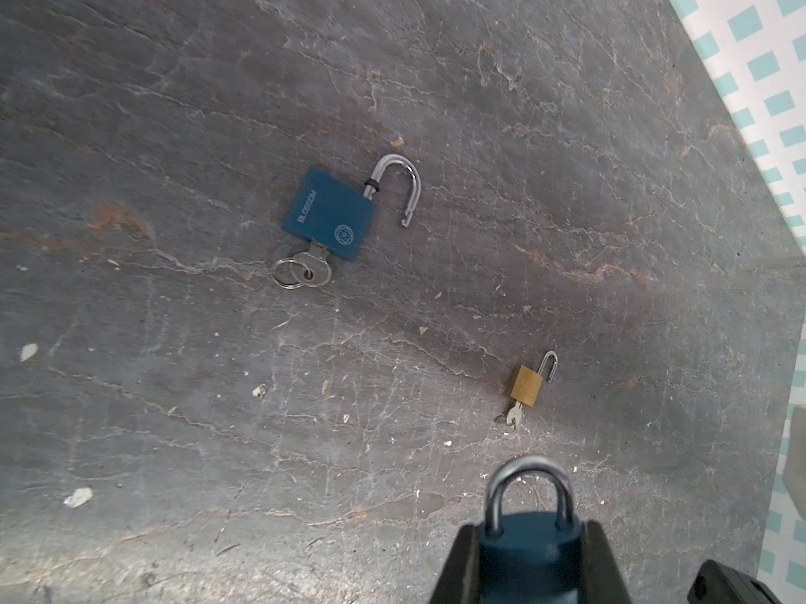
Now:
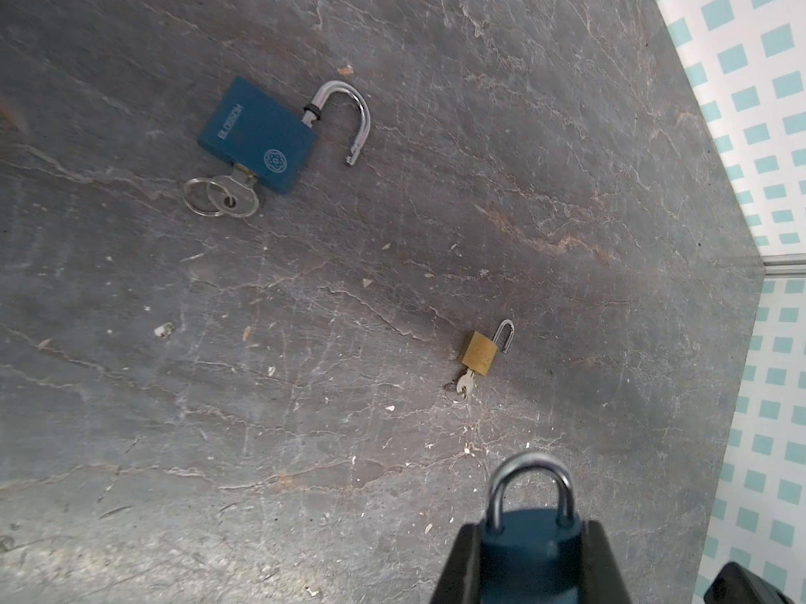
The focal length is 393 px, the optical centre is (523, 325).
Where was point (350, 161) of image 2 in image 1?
[405, 223]
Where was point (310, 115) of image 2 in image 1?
[370, 189]
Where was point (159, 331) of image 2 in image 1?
[256, 392]
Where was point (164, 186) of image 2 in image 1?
[255, 267]
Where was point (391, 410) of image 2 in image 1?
[448, 445]
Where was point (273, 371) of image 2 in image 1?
[347, 418]
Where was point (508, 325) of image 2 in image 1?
[552, 356]
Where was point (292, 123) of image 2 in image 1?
[356, 198]
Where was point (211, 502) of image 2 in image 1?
[301, 538]
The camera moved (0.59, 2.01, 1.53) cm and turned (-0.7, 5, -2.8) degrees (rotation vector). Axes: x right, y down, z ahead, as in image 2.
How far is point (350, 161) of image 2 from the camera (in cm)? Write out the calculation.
Same point in image 1: (405, 223)
Lens distortion: small, but non-square pixels can throw off triangulation
Estimated depth ≈ 22.4 cm
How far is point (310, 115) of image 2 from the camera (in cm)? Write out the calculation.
Same point in image 1: (370, 189)
Lens distortion: small, but non-square pixels can throw off triangulation
Estimated depth ≈ 20.4 cm
